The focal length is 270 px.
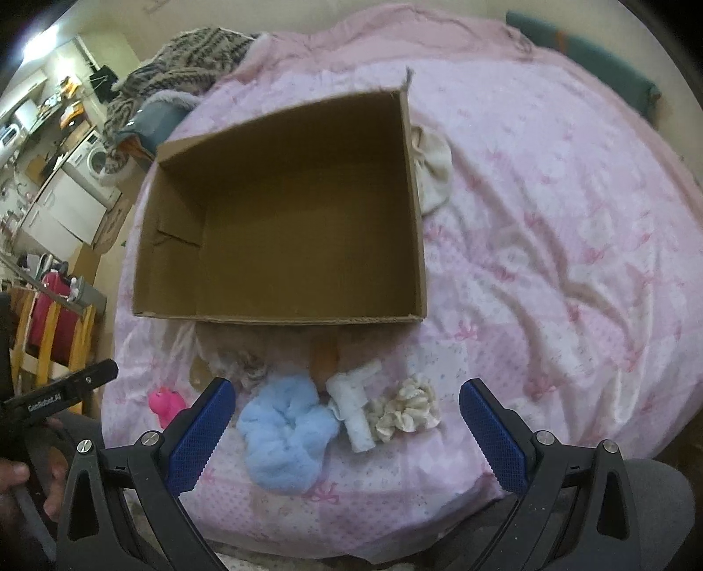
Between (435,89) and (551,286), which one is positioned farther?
(435,89)

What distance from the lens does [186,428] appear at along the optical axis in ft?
0.23

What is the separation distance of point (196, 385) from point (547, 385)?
1.142ft

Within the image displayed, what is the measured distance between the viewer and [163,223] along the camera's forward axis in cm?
25.3

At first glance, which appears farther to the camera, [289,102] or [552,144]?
[289,102]

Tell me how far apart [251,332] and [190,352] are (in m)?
0.09

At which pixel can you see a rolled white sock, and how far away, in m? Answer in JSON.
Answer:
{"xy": [355, 408], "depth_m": 0.189}

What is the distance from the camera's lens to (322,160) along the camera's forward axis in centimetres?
27.0

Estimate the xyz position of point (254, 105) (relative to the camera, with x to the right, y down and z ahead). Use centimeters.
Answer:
(-23.8, -50.2, 51.4)

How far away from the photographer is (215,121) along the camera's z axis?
0.49 meters

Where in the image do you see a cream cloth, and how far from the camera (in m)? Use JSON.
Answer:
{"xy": [433, 175], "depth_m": 0.293}

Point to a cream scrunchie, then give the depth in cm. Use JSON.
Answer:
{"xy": [407, 408], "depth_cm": 18.3}

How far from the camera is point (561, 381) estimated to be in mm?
162

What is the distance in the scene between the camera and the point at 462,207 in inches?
11.33

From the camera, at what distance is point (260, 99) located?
0.53m

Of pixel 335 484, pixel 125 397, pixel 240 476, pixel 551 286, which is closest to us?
pixel 335 484

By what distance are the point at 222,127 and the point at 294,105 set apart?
0.45 metres

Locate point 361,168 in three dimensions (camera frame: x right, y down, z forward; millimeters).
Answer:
(13, -150, 272)

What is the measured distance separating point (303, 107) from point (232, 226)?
182 mm

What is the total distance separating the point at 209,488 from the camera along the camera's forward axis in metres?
0.20

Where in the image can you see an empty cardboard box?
(281,318)

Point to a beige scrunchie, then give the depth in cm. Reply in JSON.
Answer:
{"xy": [252, 369], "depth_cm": 24.8}

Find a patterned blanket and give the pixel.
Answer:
(189,65)
